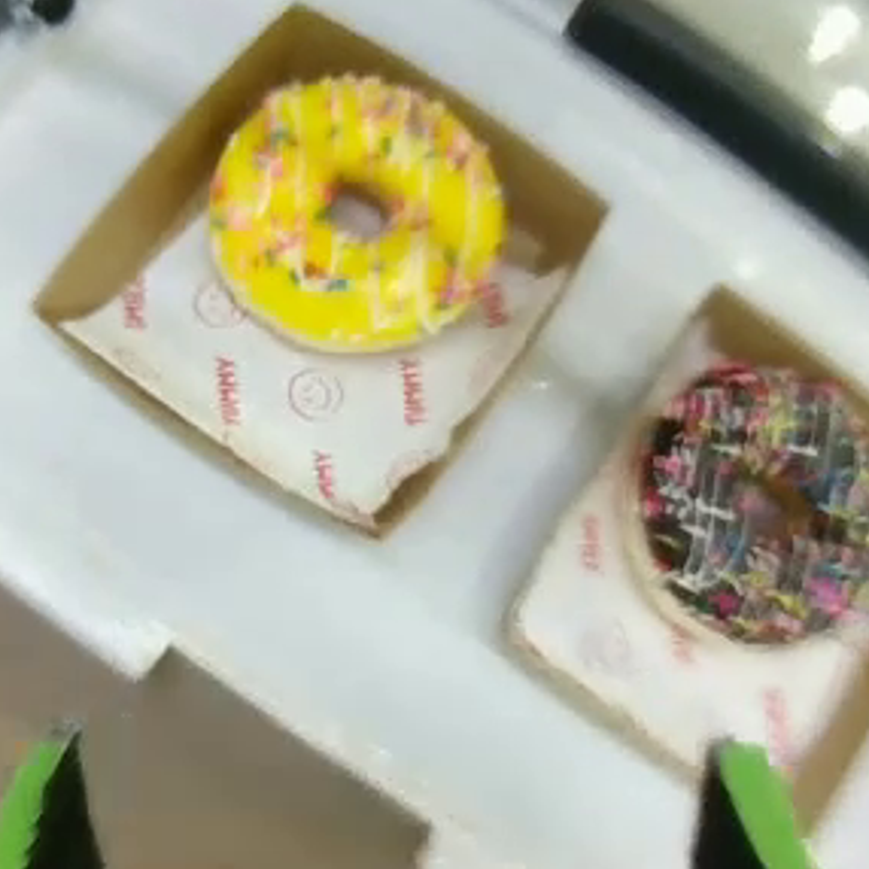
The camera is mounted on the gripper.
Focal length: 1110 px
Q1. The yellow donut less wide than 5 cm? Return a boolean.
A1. False

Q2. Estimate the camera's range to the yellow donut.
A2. 33.1 cm

